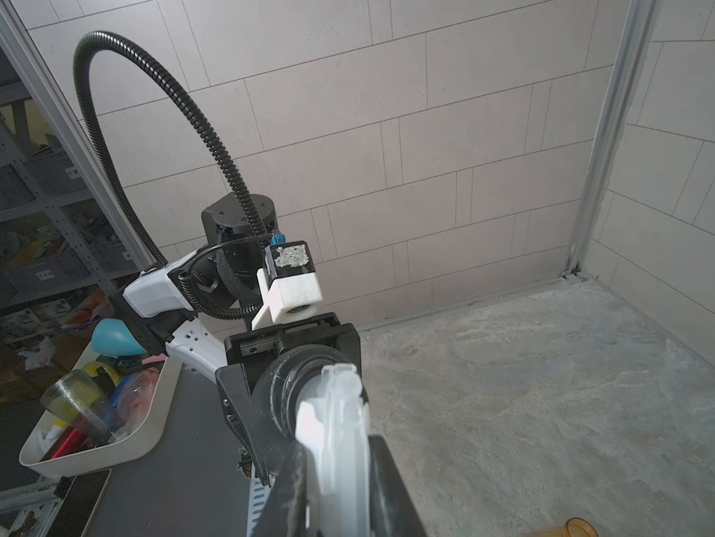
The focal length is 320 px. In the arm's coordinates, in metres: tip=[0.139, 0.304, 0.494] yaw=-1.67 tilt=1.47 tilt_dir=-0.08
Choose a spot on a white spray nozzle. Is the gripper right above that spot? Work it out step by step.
White spray nozzle: at (336, 430)
Where the gripper would land: (337, 452)
Gap right in the picture ~ 0.002 m
Gap up in the picture ~ -0.002 m
Picture right, in the arm's axes = (cos(yaw), sin(yaw)) = (cos(-1.67), sin(-1.67)) = (-0.099, -0.995)
Picture up, in the arm's axes = (-sin(yaw), cos(yaw)) = (0.995, -0.099)
Move = gap right * picture right + gap up * picture up = 0.002 * (-0.099, -0.995) + (-0.002) * (0.995, -0.099) = (-0.002, -0.002) m
New position = tip + move = (0.139, 0.304) + (-0.002, -0.002) = (0.137, 0.302) m
Distance to move = sqrt((-0.002)**2 + (-0.002)**2) = 0.003 m
Lined up (within 0.02 m)? 0.003 < 0.02, so yes
